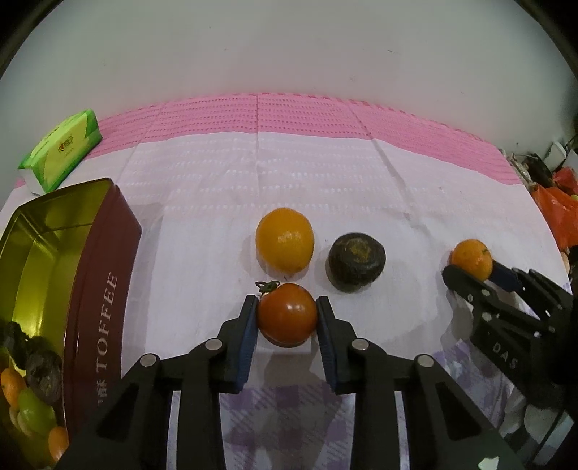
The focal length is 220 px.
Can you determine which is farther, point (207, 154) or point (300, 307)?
point (207, 154)

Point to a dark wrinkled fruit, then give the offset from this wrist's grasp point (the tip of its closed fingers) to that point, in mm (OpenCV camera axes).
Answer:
(357, 261), offset (41, -25, -3)

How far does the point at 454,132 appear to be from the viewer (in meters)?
0.338

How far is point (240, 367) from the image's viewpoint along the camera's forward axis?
0.229 feet

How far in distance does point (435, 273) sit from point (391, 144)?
18.8 cm

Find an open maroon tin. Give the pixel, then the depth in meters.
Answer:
(105, 289), 0.096 meters

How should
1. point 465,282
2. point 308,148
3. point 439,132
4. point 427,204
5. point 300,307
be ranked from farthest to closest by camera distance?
point 439,132
point 308,148
point 427,204
point 465,282
point 300,307

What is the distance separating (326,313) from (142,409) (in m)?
0.085

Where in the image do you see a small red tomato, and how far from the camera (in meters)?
(287,313), 0.101 meters

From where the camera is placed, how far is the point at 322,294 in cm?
13.6

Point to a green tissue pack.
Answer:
(61, 156)

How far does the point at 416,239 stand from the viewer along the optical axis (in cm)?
16.8

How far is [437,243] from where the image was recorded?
0.542ft

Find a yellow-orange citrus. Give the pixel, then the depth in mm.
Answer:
[284,245], 122 mm

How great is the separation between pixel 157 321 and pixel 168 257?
0.046m

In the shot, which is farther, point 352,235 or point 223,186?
point 223,186

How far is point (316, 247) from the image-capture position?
15.5 centimetres

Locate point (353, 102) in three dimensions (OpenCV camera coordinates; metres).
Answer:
(0.117, -0.255, 0.325)

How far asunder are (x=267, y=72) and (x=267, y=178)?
0.795ft

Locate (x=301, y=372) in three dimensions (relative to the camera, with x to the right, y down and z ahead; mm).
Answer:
(8, 70, 109)

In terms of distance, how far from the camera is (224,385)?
64 millimetres

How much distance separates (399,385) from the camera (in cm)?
6.2
